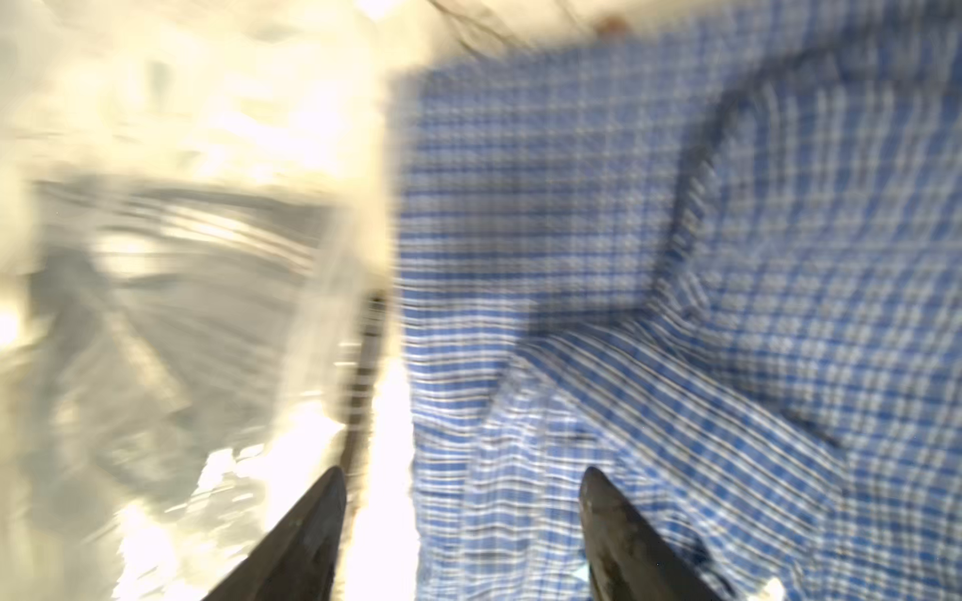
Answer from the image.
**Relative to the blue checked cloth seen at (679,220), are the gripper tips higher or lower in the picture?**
Lower

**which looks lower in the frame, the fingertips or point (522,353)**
The fingertips

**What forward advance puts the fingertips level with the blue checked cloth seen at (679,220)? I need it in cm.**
5.2cm

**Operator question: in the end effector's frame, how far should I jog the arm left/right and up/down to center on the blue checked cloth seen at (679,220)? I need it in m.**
Right 0.071m / up 0.058m

